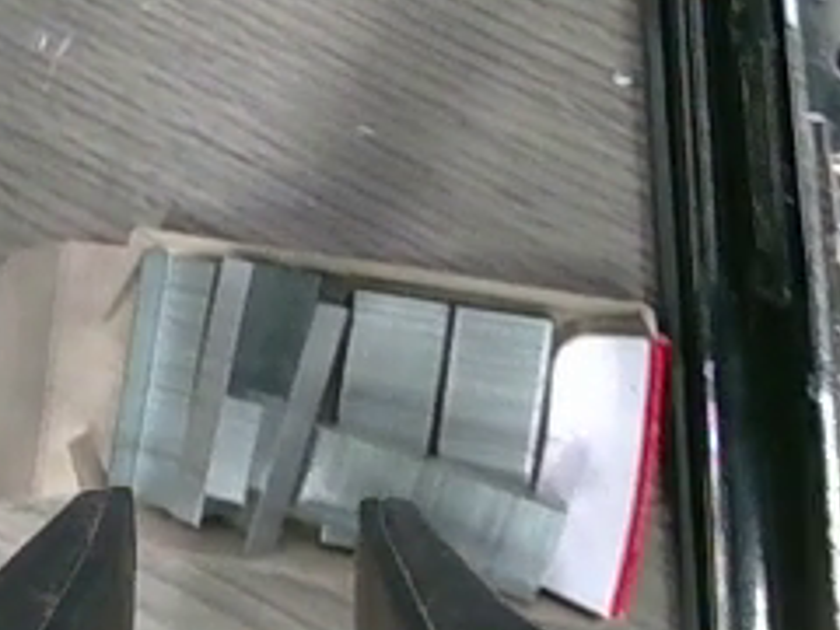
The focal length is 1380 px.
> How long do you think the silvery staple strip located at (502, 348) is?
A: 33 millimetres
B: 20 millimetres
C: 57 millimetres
B
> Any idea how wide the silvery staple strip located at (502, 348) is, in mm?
12 millimetres
